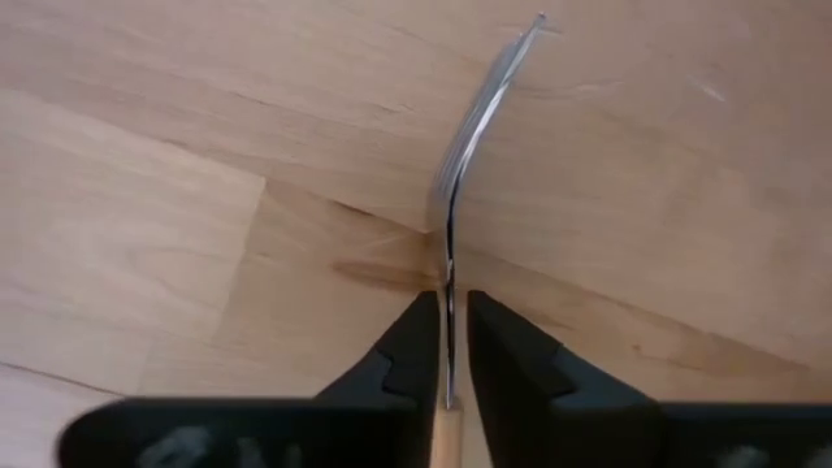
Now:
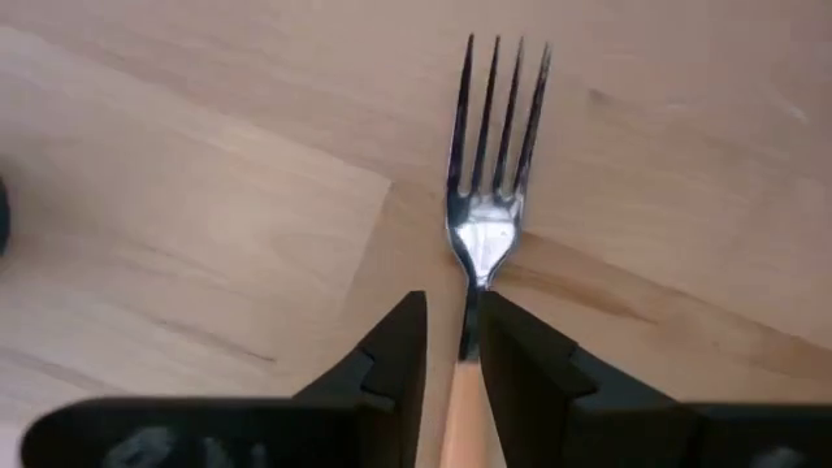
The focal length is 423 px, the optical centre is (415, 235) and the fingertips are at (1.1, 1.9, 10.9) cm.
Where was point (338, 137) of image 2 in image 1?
[196, 129]
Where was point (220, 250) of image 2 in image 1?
[51, 269]
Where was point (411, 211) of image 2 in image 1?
[289, 215]
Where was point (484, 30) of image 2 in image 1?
out of view
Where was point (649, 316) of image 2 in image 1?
[566, 322]
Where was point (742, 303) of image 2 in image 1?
[665, 303]
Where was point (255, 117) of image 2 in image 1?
[90, 106]
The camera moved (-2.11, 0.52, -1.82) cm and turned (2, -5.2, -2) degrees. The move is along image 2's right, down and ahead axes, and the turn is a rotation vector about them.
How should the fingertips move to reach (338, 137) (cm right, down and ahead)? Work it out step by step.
Same point in image 1: (196, 129)
Lens distortion: small
With the camera's turn undone = (196, 129) rotated by (-2, 5.2, 2) degrees = (247, 142)
Shift in x = 247 − 338 = -91 px
Pixels from centre = 247 − 415 = -168 px
Depth = (focal length × move right − pixels from centre × move ahead) ÷ shift = (423 × (-2.11) − (-168) × (-1.82)) ÷ (-91) = (-892.53 − 305.76) ÷ (-91) = -1198.29 ÷ (-91) = 13.2 cm
Right of the camera = (x − centre x) × depth ÷ focal length = (338 − 415) × 13.2 ÷ 423 = -2.4 cm
Down from the camera = (y − centre y) × depth ÷ focal length = (137 − 235) × 13.2 ÷ 423 = -3.1 cm
Offset = (right, down, depth) − fingertips = (-2.4, -3.1, 13.2) − (1.1, 1.9, 10.9) = (-3.5, -5.0, 2.3) cm
Between the fingers? no
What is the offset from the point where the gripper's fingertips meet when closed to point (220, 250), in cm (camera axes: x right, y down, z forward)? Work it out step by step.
Same point in image 1: (51, 269)
Lens distortion: small
With the camera's turn undone = (51, 269) rotated by (-2, 5.2, 2) degrees = (111, 270)
Shift in x = 111 − 220 = -109 px
Pixels from centre = 111 − 415 = -304 px
Depth = (focal length × move right − pixels from centre × move ahead) ÷ shift = (423 × (-2.11) − (-304) × (-1.82)) ÷ (-109) = (-892.53 − 553.28) ÷ (-109) = -1445.81 ÷ (-109) = 13.3 cm
Right of the camera = (x − centre x) × depth ÷ focal length = (220 − 415) × 13.3 ÷ 423 = -6.1 cm
Down from the camera = (y − centre y) × depth ÷ focal length = (250 − 235) × 13.3 ÷ 423 = 0.5 cm
Offset = (right, down, depth) − fingertips = (-6.1, 0.5, 13.3) − (1.1, 1.9, 10.9) = (-7.2, -1.4, 2.4) cm
Between the fingers? no
